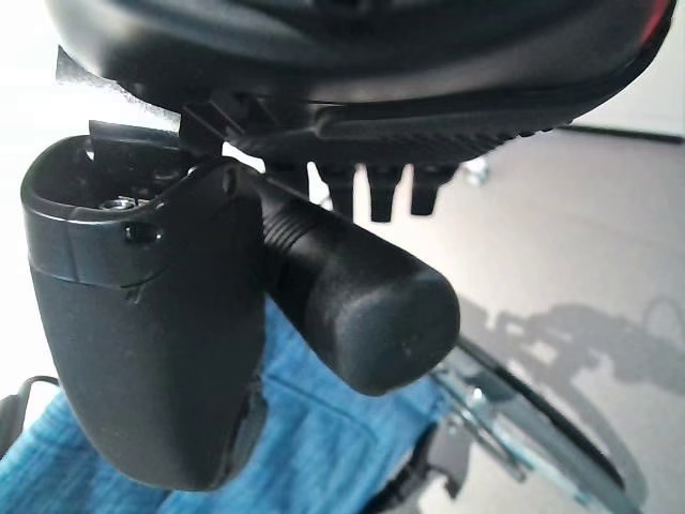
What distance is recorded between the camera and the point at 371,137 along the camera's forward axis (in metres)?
0.064

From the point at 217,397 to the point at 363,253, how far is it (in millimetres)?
49

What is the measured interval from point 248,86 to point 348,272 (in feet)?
0.135

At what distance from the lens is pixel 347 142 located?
0.069m

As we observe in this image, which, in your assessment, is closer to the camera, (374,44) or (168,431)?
(374,44)

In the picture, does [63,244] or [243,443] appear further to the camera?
[243,443]

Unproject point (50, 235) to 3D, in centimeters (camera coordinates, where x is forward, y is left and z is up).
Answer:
(5.1, 4.6, 0.5)

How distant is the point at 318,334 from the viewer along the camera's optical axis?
7.4cm

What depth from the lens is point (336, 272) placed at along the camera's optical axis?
7.5 centimetres

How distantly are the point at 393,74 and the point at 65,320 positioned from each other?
7.0cm

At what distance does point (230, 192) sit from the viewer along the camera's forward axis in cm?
6.4

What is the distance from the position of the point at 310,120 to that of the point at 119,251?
0.130ft

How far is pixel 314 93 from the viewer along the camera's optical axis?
52mm

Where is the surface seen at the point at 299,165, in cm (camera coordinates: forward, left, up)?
(9.6, 1.3, 3.1)

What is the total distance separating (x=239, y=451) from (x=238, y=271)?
54mm

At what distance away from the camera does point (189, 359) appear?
6.6cm

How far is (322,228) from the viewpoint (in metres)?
0.086

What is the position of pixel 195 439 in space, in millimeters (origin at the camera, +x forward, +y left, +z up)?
(74, 34, -40)

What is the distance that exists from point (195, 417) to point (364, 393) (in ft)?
0.126

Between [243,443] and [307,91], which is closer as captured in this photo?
[307,91]

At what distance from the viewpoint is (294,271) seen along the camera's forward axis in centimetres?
8.1
